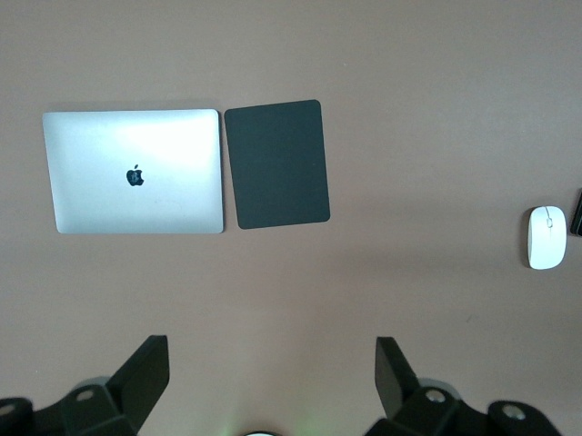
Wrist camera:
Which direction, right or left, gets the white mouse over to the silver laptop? left
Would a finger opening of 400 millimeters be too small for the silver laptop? no
